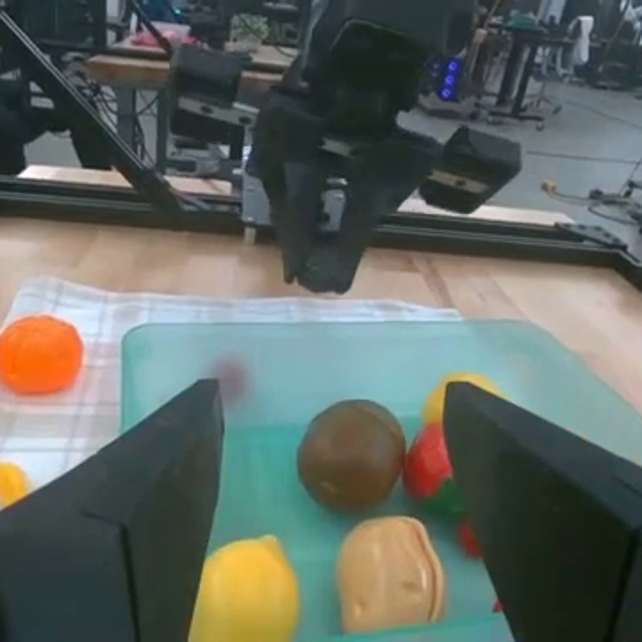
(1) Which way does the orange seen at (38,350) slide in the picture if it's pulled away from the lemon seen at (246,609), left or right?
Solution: left
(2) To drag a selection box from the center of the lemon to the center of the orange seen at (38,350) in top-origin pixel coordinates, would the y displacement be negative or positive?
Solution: negative
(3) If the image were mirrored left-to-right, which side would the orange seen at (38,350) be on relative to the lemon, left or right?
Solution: right
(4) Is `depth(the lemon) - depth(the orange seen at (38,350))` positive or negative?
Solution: negative
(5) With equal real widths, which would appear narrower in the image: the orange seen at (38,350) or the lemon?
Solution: the orange
